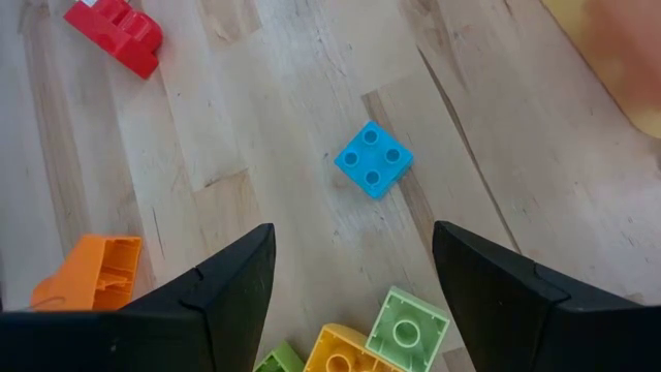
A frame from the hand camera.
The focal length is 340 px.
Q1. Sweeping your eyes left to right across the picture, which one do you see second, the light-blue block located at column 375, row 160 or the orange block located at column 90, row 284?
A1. The light-blue block.

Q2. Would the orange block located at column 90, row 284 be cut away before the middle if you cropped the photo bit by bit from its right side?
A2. No.

